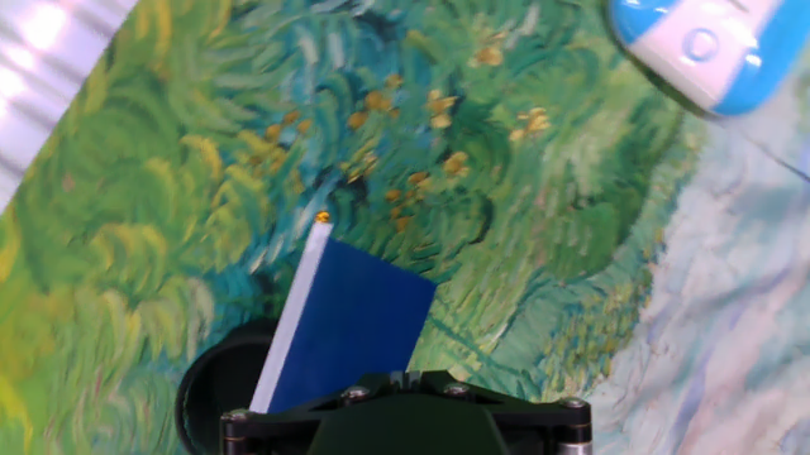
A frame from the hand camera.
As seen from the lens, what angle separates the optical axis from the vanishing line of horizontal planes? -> Roughly 82°.
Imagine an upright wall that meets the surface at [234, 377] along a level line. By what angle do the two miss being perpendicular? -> Roughly 2°.
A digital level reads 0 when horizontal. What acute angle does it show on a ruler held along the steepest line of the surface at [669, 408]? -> Roughly 0°.
